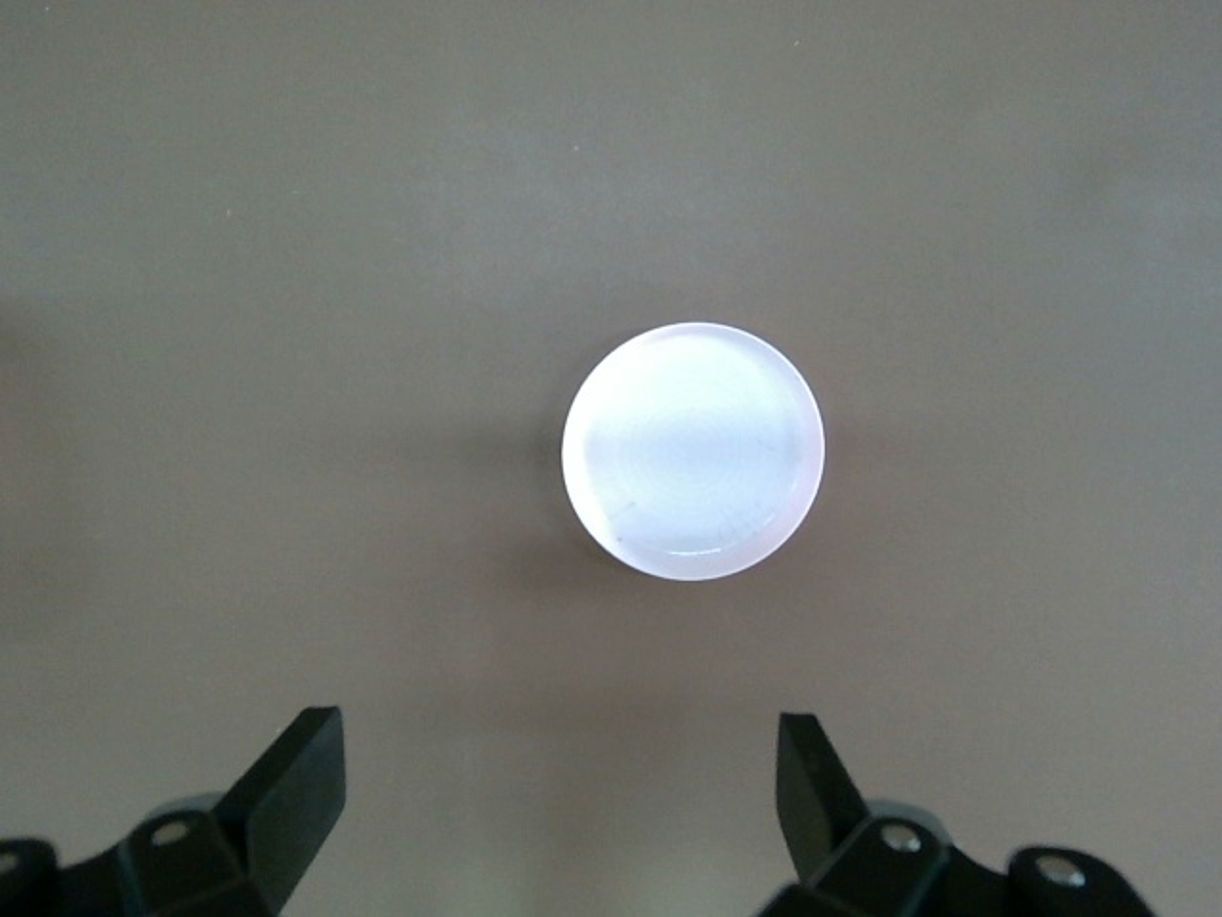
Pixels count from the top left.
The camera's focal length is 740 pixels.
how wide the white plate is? 18.4 cm
